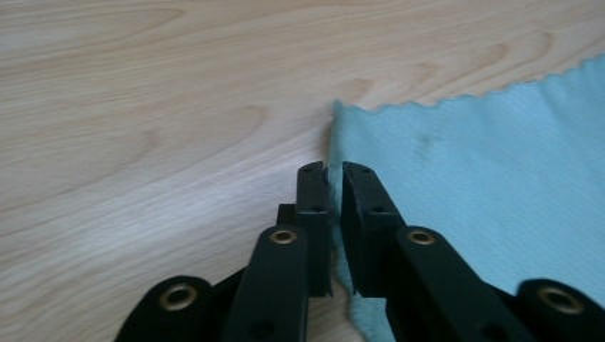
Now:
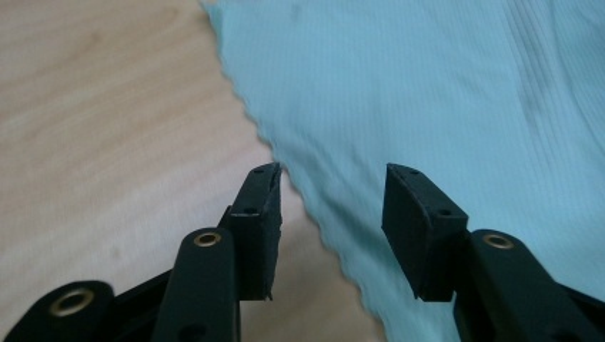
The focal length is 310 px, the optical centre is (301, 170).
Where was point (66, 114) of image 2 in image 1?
[94, 275]
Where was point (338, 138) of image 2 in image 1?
out of view
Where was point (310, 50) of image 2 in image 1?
[440, 212]
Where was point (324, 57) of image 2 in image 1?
[459, 228]
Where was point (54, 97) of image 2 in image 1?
[81, 240]
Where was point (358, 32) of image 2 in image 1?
[502, 189]
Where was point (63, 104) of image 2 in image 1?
[92, 255]
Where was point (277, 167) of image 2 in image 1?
on the gripper
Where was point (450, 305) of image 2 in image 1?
on the gripper
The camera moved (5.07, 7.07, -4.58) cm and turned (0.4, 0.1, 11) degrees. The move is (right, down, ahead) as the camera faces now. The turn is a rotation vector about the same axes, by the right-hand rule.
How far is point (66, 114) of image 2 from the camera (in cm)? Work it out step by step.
Same point in image 1: (94, 275)
Lens distortion: small
Corrected for the turn = (94, 275) rotated by (-0.4, -0.1, -11) degrees = (117, 315)
Parallax in y = 315 - 114 = 201 px
Pixels from centre = 315 - 170 = 145 px
Depth = (focal length · move down - pixels from centre · move ahead) / parallax = (310 · 7.07 - 145 · (-4.58)) / 201 = (2191.7 - (-664.1)) / 201 = 2855.8 / 201 = 14.2 cm
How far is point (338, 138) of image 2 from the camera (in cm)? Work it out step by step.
Same point in image 1: out of view, so can't triangulate
Depth by eye ≈ 14.2 cm
